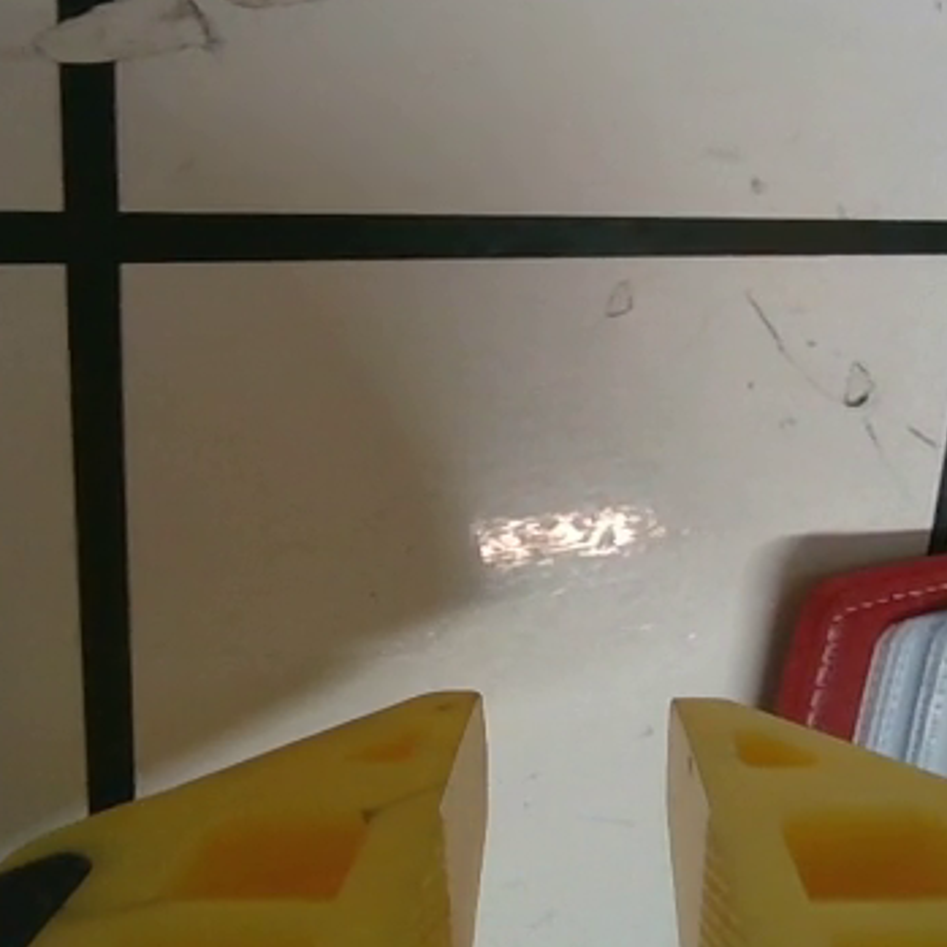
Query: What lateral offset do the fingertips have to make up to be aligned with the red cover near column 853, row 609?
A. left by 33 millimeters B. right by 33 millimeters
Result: B. right by 33 millimeters
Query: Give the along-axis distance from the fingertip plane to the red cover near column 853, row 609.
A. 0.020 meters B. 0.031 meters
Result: B. 0.031 meters
